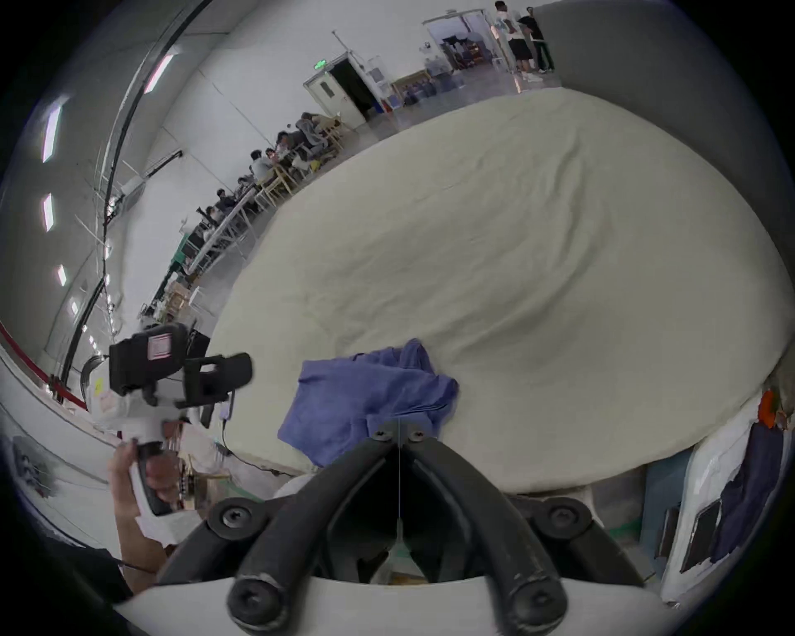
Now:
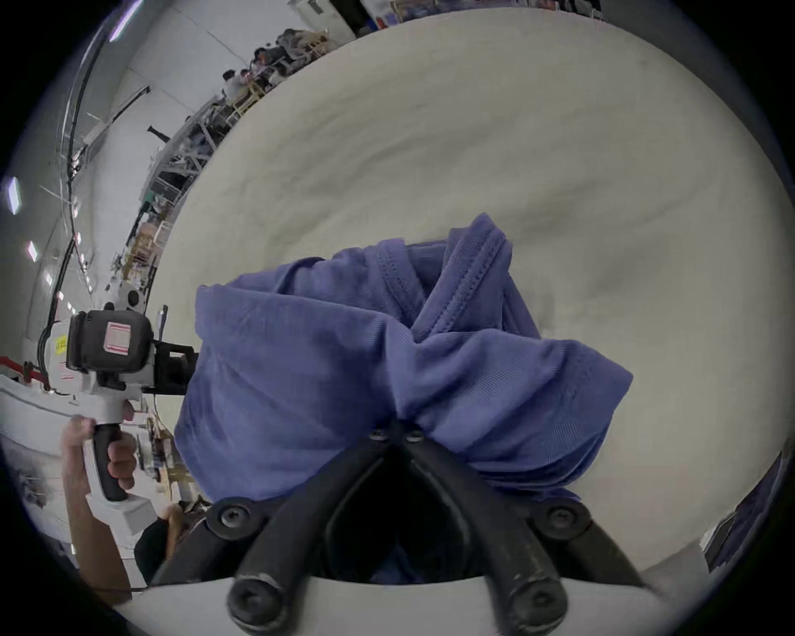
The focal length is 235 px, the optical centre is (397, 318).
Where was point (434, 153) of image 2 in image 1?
[410, 305]
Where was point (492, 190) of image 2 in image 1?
[429, 325]
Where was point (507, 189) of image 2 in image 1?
[435, 324]
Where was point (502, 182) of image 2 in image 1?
[433, 321]
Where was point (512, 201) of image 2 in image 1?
[436, 330]
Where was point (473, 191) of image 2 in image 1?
[422, 326]
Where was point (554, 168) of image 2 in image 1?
[456, 310]
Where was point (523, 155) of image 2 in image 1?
[445, 305]
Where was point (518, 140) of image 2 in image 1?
[444, 296]
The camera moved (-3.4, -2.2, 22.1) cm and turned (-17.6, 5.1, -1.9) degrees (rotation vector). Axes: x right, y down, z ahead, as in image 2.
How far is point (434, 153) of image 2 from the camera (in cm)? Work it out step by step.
In image 1: (410, 305)
Lens distortion: too large to triangulate
Estimated depth ≈ 13.5 cm
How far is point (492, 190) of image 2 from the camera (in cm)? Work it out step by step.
In image 1: (429, 325)
Lens distortion: too large to triangulate
Estimated depth ≈ 11.2 cm
